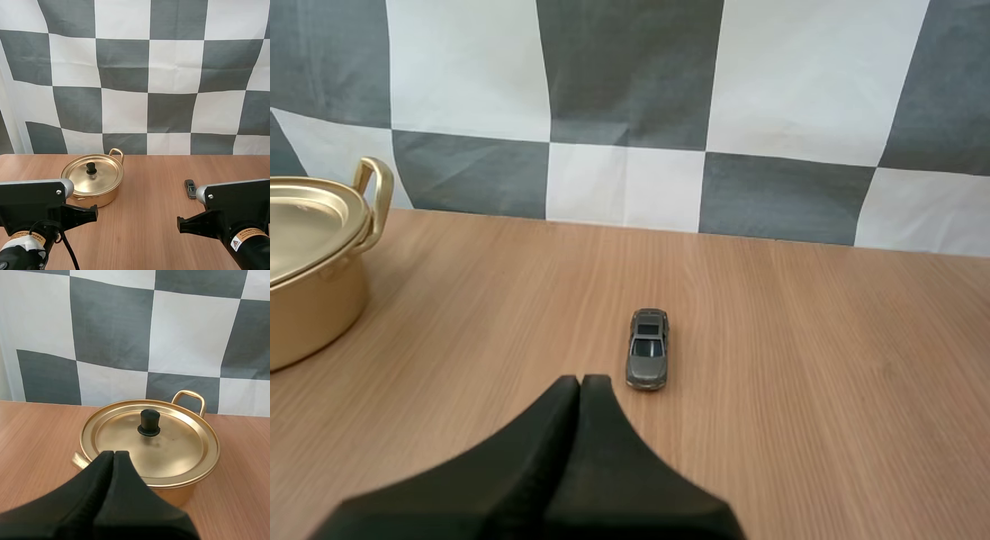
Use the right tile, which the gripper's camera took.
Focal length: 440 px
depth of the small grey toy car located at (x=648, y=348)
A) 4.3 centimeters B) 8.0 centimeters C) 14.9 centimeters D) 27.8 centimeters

D

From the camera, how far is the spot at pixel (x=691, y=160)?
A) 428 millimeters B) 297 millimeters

A

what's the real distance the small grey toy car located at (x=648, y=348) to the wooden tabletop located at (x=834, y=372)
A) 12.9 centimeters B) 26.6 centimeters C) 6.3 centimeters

A

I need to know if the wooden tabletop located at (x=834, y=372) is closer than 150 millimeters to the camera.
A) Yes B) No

B

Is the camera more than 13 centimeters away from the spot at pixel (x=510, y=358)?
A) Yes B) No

A

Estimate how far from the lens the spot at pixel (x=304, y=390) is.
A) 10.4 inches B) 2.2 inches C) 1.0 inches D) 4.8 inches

A

